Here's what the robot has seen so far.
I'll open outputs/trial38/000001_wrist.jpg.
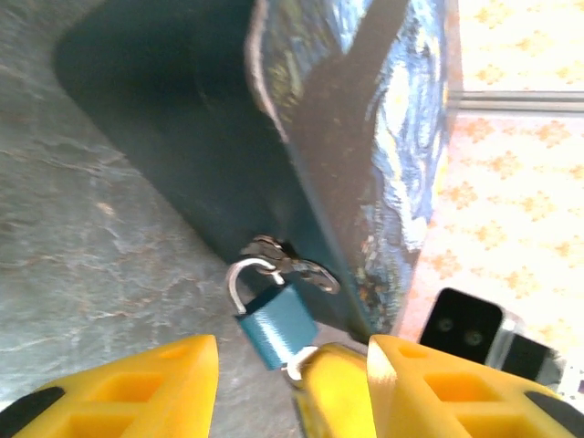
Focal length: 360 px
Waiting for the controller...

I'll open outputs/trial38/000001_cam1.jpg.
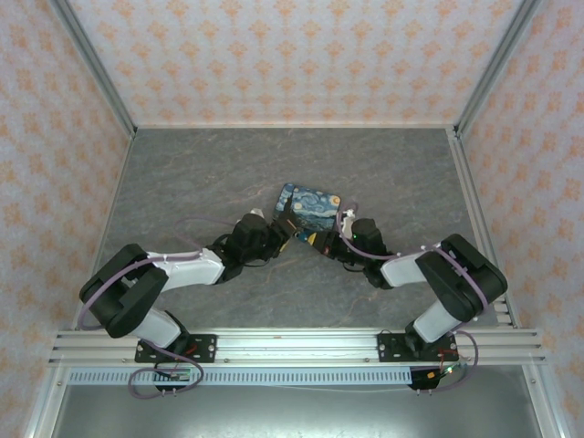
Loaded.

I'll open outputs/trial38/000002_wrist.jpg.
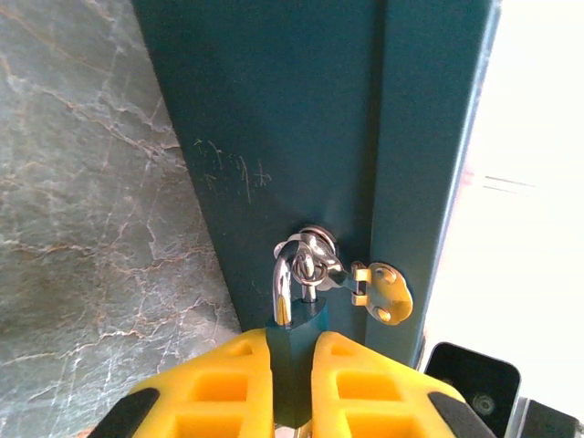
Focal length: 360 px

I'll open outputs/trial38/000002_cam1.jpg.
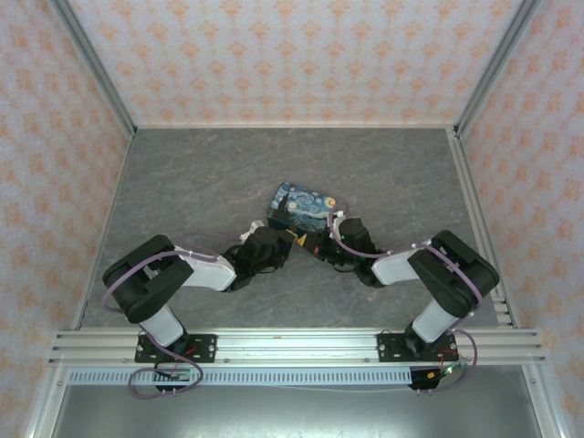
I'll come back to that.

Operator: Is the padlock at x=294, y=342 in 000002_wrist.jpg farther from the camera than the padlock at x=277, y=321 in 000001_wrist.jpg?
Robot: no
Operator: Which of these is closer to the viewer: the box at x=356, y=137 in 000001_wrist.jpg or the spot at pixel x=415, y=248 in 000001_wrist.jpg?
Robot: the box at x=356, y=137 in 000001_wrist.jpg
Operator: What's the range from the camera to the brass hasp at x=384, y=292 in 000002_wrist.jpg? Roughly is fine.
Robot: about 9 centimetres
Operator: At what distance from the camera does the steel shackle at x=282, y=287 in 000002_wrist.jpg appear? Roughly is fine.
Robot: about 8 centimetres
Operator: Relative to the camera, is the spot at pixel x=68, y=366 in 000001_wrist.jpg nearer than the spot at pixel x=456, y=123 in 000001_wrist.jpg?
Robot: yes
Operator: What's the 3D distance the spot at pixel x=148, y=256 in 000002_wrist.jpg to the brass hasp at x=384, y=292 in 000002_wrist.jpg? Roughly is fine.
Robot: about 7 centimetres
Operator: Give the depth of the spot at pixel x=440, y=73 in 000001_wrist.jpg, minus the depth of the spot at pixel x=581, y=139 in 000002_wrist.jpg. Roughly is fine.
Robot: -41 centimetres
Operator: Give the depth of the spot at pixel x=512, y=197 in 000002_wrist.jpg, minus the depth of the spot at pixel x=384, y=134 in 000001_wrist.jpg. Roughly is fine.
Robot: 60 centimetres
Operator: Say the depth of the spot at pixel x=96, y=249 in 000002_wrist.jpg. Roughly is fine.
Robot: about 9 centimetres
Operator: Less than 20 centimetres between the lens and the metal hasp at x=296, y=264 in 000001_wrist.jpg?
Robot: yes
